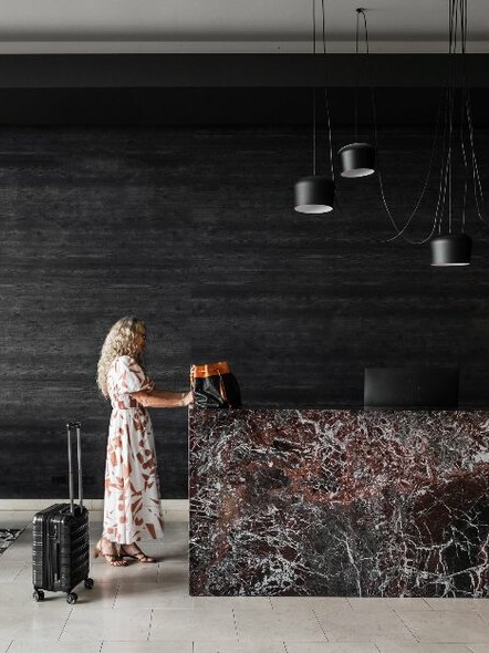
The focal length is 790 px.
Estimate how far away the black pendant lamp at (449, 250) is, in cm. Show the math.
Opposite edges: (430, 248), (472, 248)
True span: about 26.4 cm
Apparent span = 472 - 430 = 42 px
Distance from the camera = focal length * true span / apparent span = 790 * 26.4 / 42 = 496.6 cm
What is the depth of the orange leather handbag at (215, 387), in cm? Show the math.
Opposite edges: (190, 385), (239, 385)
True span: about 28.3 cm
Apparent span = 239 - 190 = 49 px
Distance from the camera = focal length * true span / apparent span = 790 * 28.3 / 49 = 456.3 cm
